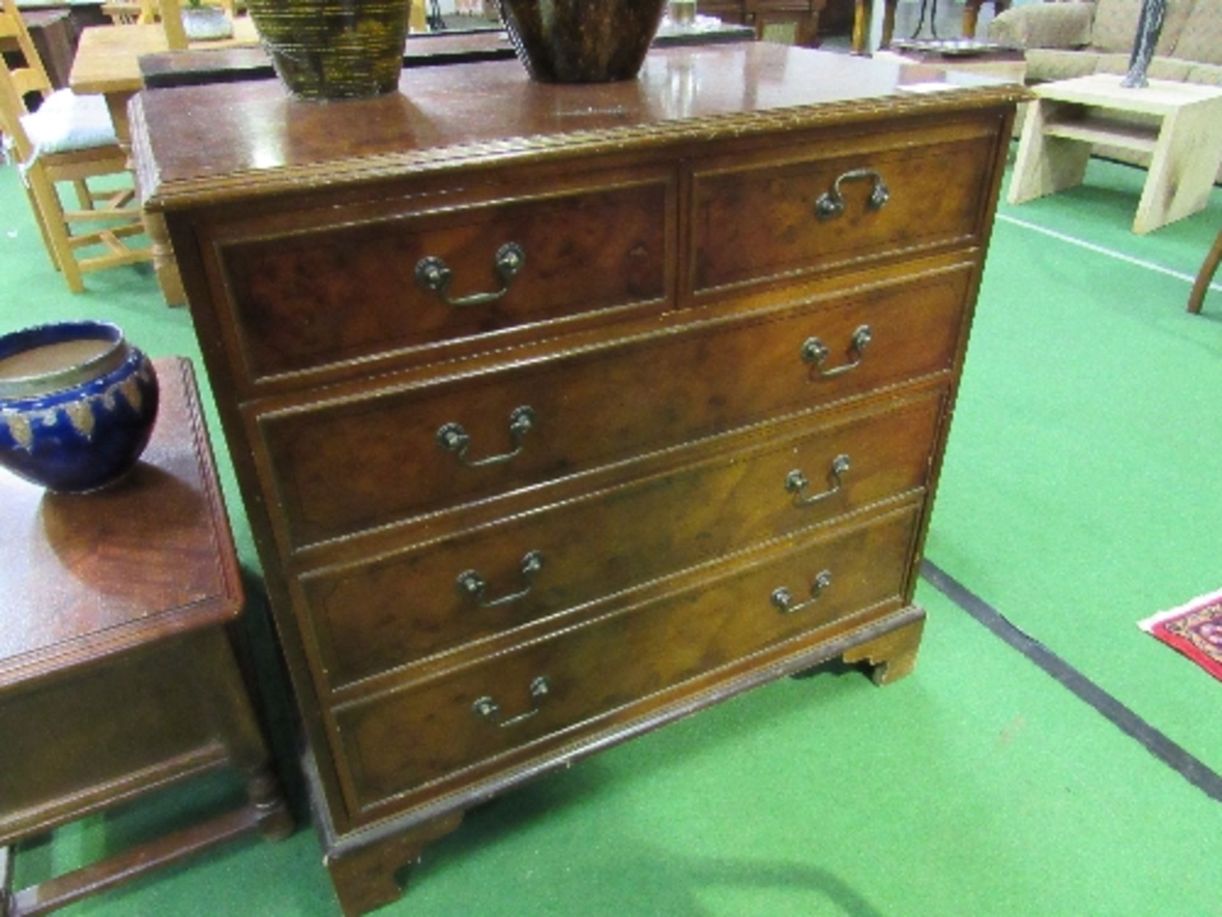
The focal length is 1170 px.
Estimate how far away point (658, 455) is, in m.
1.334
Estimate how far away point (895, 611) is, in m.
1.643
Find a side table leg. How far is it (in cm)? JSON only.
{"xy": [241, 732], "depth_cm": 139.7}
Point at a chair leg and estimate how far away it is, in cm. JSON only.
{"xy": [55, 227], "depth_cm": 281.4}
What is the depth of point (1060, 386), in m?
2.343
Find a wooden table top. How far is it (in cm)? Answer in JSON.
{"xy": [516, 121], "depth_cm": 119.5}
